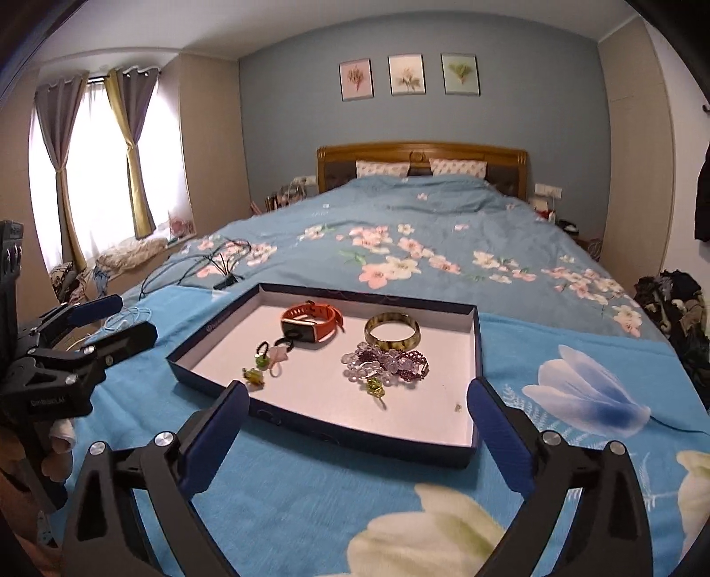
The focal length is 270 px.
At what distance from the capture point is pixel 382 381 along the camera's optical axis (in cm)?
24.5

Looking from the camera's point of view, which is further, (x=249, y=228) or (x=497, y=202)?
(x=497, y=202)

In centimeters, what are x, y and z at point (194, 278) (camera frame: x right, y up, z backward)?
(-51.9, 9.3, -76.0)

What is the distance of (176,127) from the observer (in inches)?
65.13

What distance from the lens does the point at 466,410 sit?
206 millimetres

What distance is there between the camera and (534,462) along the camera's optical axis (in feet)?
0.181

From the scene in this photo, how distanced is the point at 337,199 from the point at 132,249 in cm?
168.5

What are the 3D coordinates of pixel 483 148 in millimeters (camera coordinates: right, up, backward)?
(987, 1239, -1703)

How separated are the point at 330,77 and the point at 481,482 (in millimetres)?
2796

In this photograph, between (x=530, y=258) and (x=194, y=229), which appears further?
(x=194, y=229)

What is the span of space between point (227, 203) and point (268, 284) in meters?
2.623

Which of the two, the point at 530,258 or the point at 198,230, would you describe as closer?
the point at 530,258

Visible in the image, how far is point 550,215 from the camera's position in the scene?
168.8cm

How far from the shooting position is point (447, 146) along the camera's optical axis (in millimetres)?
1797

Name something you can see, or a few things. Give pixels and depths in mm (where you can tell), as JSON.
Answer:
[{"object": "bed", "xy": [444, 213]}, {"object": "tray", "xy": [475, 355], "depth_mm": 241}]

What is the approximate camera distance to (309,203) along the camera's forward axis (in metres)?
1.597

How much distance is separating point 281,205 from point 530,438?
266.2 cm

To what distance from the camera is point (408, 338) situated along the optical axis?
282 millimetres
